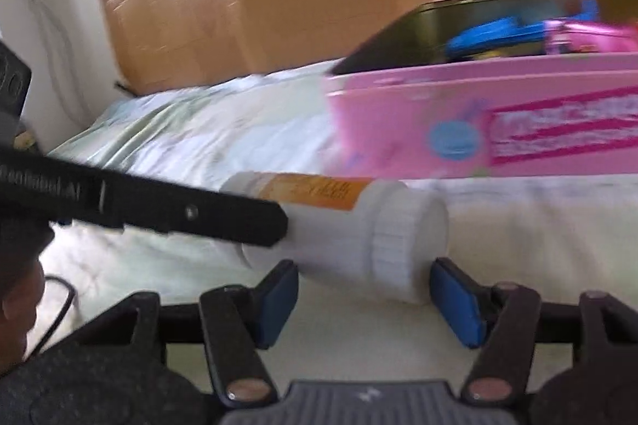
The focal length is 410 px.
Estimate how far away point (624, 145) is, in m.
0.197
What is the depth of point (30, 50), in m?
0.661
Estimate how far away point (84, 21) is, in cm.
67.7
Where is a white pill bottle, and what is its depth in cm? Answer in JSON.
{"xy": [369, 237], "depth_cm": 12.4}
